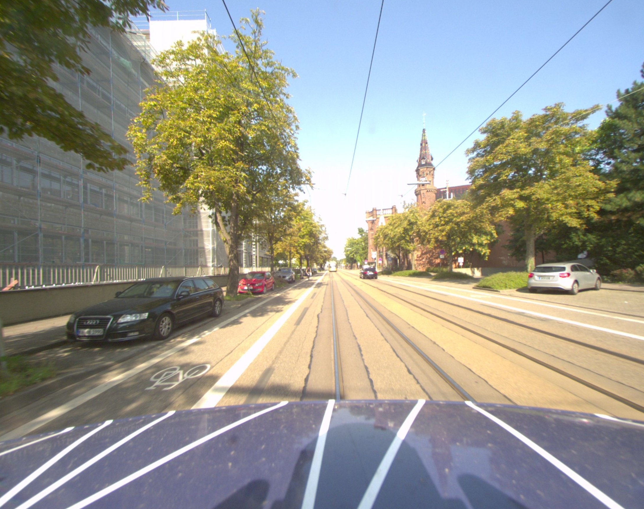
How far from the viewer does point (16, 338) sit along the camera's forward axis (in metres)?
6.83

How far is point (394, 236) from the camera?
38.9 meters

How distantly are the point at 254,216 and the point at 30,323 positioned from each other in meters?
9.35

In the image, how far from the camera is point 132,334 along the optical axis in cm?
559

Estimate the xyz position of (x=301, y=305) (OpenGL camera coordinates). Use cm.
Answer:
(-86, -224, -1161)

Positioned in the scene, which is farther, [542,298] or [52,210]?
[52,210]

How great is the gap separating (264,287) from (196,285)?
8.41 meters

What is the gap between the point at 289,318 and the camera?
8.76m

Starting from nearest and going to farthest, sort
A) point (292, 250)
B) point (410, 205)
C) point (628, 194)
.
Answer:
point (628, 194) < point (292, 250) < point (410, 205)

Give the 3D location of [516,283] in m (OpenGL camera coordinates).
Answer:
(10.85, -1.65, -14.31)

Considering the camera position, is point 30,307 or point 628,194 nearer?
point 30,307

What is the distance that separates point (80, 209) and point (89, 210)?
77 centimetres

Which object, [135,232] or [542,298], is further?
[135,232]

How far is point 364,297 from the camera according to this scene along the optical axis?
13.9m

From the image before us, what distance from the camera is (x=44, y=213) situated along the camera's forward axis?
17.6m

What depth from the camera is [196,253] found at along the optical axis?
2985 cm

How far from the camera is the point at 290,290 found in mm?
19427

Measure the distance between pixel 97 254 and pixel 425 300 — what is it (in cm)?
2172

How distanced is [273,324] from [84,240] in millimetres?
17927

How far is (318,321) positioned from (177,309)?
384 centimetres

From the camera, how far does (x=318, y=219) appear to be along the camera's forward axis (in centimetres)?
4572

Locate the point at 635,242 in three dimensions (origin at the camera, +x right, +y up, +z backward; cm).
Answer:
(1771, 66, -1433)

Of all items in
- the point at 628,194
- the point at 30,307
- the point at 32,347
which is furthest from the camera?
the point at 628,194
